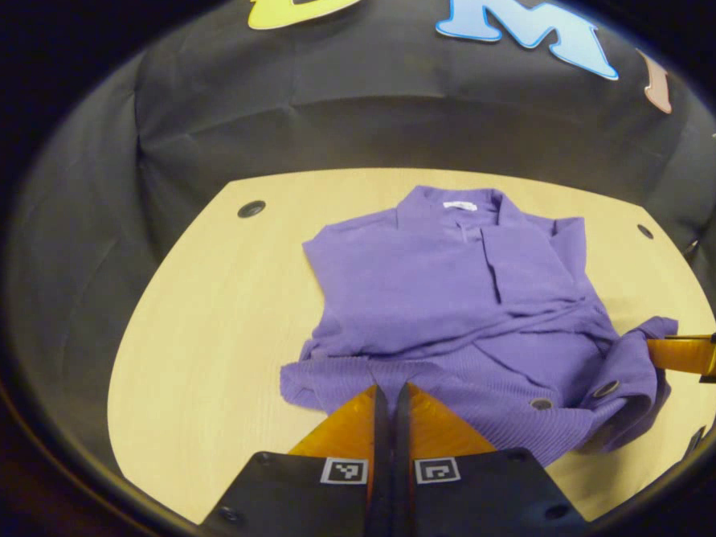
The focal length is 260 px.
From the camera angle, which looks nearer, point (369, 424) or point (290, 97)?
point (369, 424)

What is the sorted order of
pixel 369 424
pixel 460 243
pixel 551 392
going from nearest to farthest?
pixel 369 424 < pixel 551 392 < pixel 460 243

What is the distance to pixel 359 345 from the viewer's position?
0.20m

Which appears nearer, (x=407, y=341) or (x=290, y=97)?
(x=407, y=341)

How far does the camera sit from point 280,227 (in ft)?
1.28

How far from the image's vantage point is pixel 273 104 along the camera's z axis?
0.44 metres

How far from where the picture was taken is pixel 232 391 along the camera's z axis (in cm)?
20.9

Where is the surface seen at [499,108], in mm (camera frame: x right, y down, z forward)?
(270, -378, 361)

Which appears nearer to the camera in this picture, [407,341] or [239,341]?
[407,341]

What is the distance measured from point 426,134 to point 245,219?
403mm

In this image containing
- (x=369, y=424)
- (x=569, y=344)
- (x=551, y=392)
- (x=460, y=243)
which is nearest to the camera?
(x=369, y=424)

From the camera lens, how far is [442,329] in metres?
0.20

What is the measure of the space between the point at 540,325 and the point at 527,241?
0.451 ft

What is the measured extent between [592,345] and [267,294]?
388mm

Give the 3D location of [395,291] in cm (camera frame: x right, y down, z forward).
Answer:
(3.7, 2.5, 24.6)

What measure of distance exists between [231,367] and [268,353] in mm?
48

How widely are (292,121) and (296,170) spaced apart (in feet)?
0.46

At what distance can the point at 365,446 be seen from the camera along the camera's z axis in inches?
2.98

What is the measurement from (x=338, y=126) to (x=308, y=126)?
0.233ft

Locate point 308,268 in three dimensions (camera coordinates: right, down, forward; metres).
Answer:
(-0.064, -0.001, 0.319)

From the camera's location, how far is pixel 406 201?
367 mm

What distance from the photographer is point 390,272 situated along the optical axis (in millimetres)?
267

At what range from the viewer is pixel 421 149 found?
1.575ft
